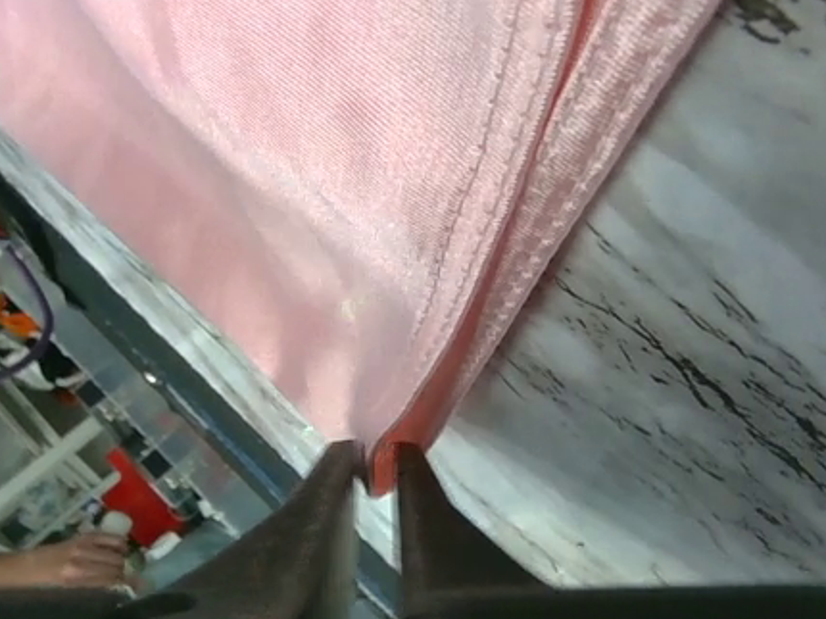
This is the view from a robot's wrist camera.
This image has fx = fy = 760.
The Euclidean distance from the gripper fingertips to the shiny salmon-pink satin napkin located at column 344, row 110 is seven centimetres.
